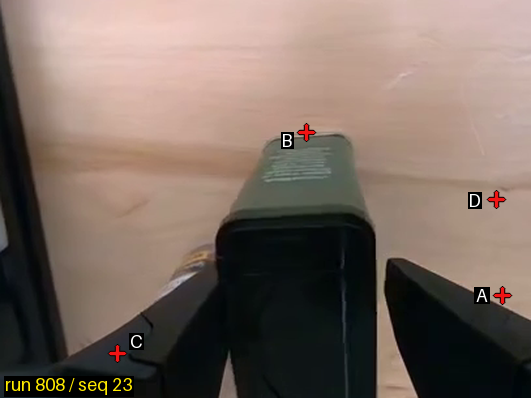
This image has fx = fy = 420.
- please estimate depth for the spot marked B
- The depth is 15.3 centimeters.
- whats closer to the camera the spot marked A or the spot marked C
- Going with the spot marked C.
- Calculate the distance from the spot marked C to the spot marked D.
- roughly 14.0 centimeters
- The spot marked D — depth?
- 15.1 centimeters.
